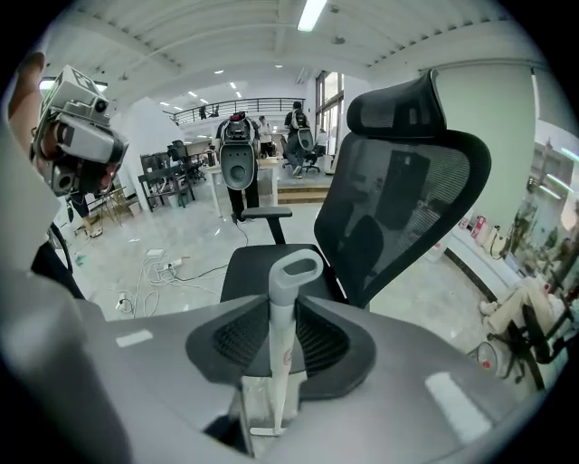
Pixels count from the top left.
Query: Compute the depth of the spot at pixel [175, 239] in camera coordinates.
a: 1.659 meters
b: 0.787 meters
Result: a
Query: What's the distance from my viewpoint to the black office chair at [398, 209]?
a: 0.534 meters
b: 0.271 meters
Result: b
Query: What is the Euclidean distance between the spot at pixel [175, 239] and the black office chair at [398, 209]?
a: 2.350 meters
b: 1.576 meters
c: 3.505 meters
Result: a
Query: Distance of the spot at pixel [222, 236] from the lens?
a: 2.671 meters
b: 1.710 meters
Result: b
